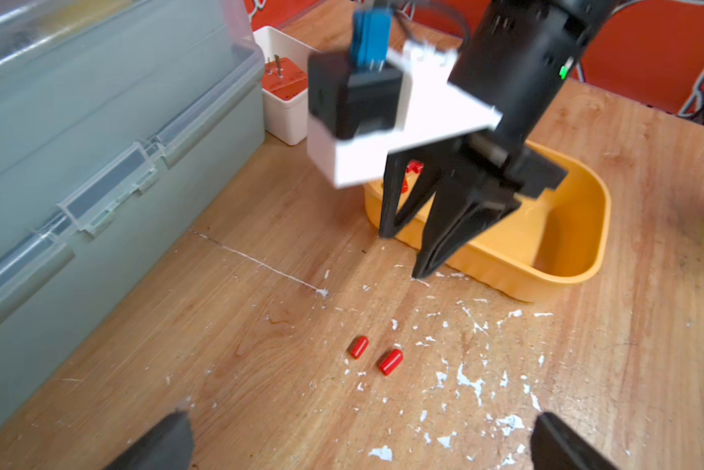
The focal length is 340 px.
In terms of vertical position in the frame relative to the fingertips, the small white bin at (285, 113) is further up.
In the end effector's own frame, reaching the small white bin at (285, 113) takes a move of 8.5 cm left, 2.2 cm up and 36.5 cm forward.
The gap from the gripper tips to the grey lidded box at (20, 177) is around 26.6 cm.
